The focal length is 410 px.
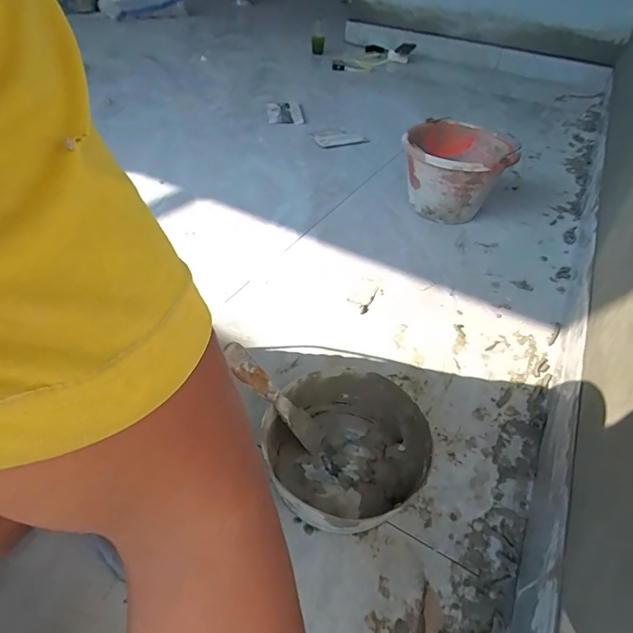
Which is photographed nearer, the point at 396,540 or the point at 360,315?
the point at 396,540

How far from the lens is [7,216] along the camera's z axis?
0.098 m

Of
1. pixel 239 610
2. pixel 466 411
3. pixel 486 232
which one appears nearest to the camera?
pixel 239 610

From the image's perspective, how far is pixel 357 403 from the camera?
547mm

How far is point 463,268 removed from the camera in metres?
0.827

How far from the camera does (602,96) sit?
6.483 ft

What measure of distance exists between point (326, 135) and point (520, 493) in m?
1.140

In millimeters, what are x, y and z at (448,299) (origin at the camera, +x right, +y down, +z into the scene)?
(242, -31, 749)

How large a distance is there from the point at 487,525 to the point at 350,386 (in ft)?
0.725

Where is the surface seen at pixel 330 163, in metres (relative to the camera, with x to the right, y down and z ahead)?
(0.040, -0.434, 1.158)

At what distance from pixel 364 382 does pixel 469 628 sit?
0.880 ft

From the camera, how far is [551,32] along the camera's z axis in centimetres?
189.0

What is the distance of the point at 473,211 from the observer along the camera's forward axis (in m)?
0.917

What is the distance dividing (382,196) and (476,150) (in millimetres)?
245

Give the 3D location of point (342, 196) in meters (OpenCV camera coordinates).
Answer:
(0.064, -0.296, 1.004)

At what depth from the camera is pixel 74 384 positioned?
106 millimetres

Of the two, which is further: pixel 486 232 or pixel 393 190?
pixel 393 190

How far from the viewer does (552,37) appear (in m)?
1.934

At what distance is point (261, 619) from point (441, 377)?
0.515 meters

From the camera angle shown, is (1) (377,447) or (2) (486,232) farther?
(2) (486,232)

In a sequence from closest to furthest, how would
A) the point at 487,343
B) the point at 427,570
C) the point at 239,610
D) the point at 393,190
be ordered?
the point at 239,610 < the point at 427,570 < the point at 487,343 < the point at 393,190

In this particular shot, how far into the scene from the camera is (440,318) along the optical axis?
71.6 centimetres

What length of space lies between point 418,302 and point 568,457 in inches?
14.48
